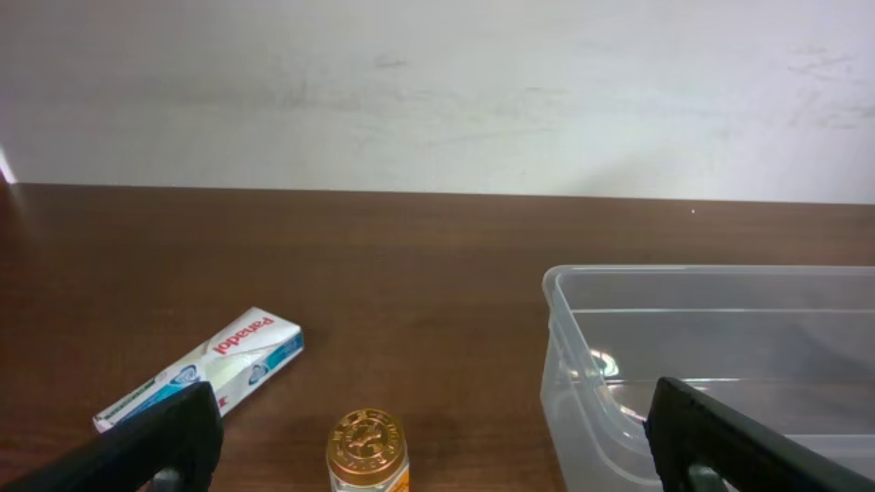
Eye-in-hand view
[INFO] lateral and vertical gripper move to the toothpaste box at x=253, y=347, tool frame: left: 131 mm, down: 129 mm
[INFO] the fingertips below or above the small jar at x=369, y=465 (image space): above
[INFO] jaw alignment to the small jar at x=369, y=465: left: 33 mm, down: 117 mm
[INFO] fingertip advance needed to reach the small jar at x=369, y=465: 75 mm
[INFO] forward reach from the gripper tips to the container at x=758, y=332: 185 mm
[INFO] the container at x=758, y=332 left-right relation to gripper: right
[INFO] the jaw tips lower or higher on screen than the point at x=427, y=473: higher
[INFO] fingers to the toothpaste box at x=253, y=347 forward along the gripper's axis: 177 mm
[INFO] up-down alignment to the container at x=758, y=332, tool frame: down: 121 mm
